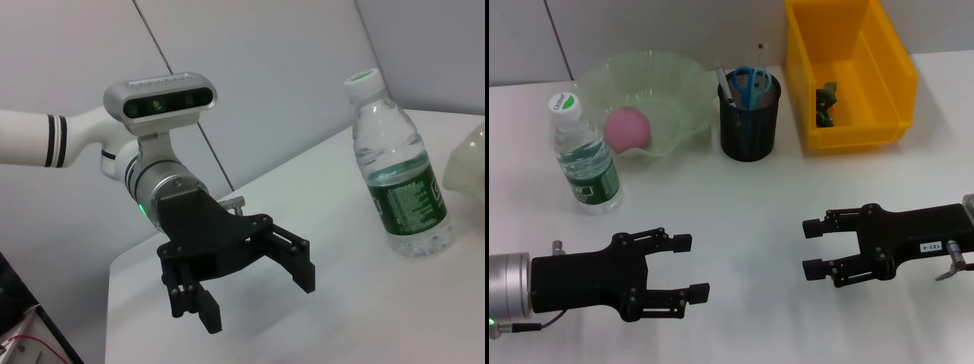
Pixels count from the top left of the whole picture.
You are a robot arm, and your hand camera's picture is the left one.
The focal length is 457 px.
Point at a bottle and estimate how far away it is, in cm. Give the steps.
Location: (397, 179)
Endpoints: (362, 72), (426, 255)
Size in the image = √((426 - 362)² + (255 - 72)²) = 194 px
True size ≈ 17.8 cm
Distance from the camera = focal length × true size / size in the image = 457 × 17.8 / 194 = 41.9 cm
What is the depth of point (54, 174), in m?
0.803
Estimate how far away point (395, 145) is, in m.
0.400
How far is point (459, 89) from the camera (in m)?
0.717
